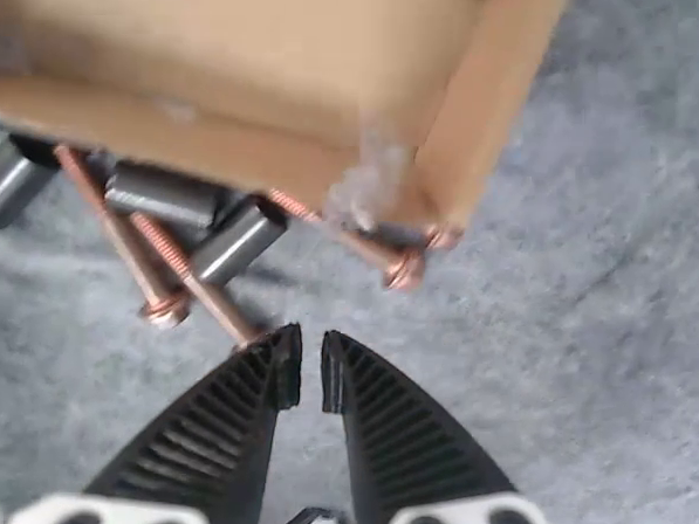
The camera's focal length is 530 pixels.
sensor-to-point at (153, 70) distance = 0.173 m
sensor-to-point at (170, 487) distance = 0.081 m
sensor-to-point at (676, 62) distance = 0.166 m
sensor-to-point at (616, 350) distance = 0.217 m
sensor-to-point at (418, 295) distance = 0.210 m
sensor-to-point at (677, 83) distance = 0.168 m
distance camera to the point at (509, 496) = 0.079 m
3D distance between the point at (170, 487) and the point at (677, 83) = 0.183 m
